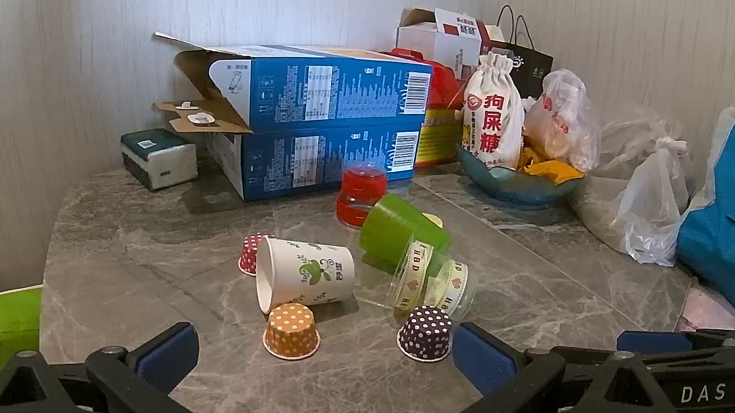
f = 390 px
Q1. If the photo were rotated 90 degrees clockwise, would the orange dotted cup at pixel (291,332) appear above or below the purple dotted cup at pixel (425,332)?
A1. above

Q2. Wedging a spacer between the orange dotted cup at pixel (291,332) and the purple dotted cup at pixel (425,332), should it be placed just right or left of the purple dotted cup at pixel (425,332) in the image?
A2. left

Q3. In a per-half count of items, which half's total, left or right, does the blue bowl at pixel (519,180) not add to?
A3. left

Q4. Which side of the image centre has room free of the blue bowl at pixel (519,180), left or right?
A4. left

